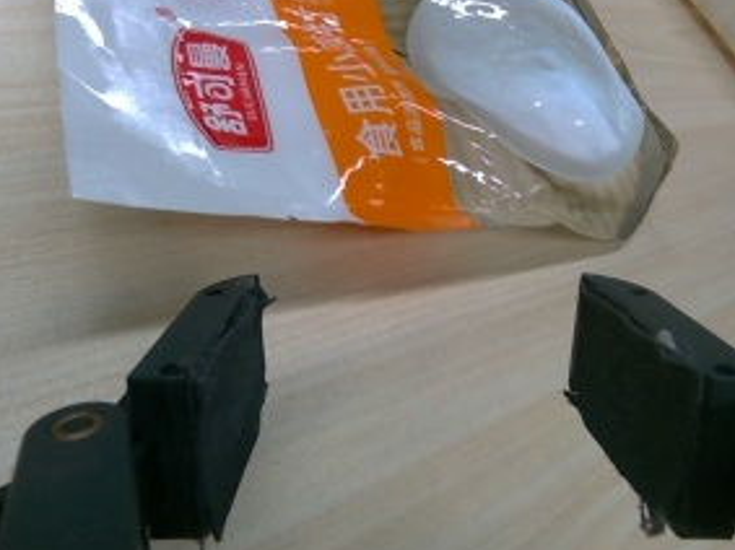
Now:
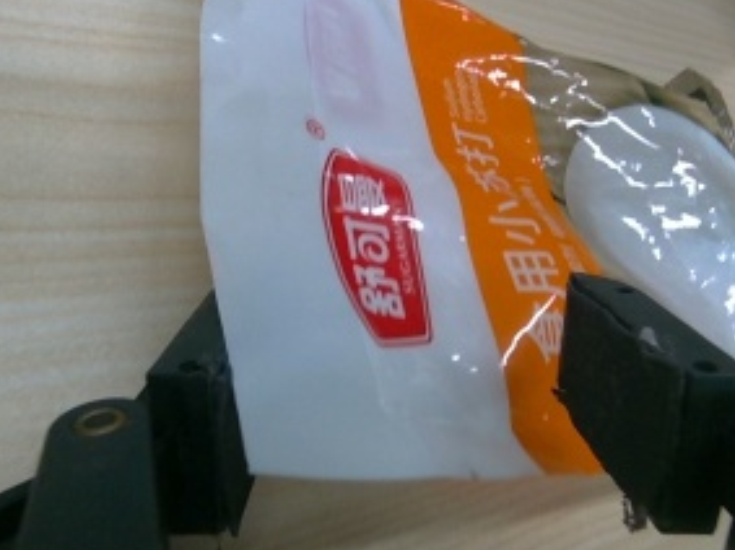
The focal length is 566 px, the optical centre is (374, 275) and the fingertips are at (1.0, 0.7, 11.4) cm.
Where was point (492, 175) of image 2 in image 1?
[332, 38]
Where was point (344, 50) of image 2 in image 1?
out of view
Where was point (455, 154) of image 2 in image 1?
[299, 25]
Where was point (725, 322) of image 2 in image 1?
[559, 132]
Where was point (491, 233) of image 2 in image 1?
[328, 76]
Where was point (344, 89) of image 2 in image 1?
out of view
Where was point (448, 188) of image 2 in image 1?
[287, 47]
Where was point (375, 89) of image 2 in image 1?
out of view
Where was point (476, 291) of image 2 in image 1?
[313, 116]
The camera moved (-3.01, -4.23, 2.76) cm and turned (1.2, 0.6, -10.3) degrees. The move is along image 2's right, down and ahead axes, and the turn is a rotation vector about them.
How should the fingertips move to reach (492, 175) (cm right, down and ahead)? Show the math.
Same point in image 1: (332, 38)
Lens distortion: small
Corrected for the turn = (332, 38) rotated by (-1.2, -0.6, 10.3) degrees = (368, 47)
Shift in y = 47 - 175 = -128 px
Pixels from centre = 47 - 275 = -228 px
Depth = (focal length * move down - pixels from centre * move ahead) / shift = (566 * (-4.23) - (-228) * 2.76) / (-128) = (-2394.18 - (-629.28)) / (-128) = -1764.9 / (-128) = 13.8 cm
Right of the camera = (x - centre x) * depth / focal length = (492 - 374) * 13.8 / 566 = 2.9 cm
Down from the camera = (y - centre y) * depth / focal length = (175 - 275) * 13.8 / 566 = -2.4 cm
Offset = (right, down, depth) - fingertips = (2.9, -2.4, 13.8) - (1.0, 0.7, 11.4) = (1.9, -3.1, 2.4) cm
If I closed now, would that point be between the fingertips? no
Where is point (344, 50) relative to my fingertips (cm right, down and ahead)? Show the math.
Same point in image 1: out of view, so can't triangulate
Depth ~ 12.2 cm
Right of the camera = (x - centre x) * depth / focal length = (344 - 374) * 12.2 / 566 = -0.6 cm
Down from the camera = (y - centre y) * depth / focal length = (50 - 275) * 12.2 / 566 = -4.8 cm
Offset = (right, down, depth) - fingertips = (-0.6, -4.8, 12.2) - (1.0, 0.7, 11.4) = (-1.6, -5.5, 0.8) cm
If I closed now, would that point be between the fingertips? no
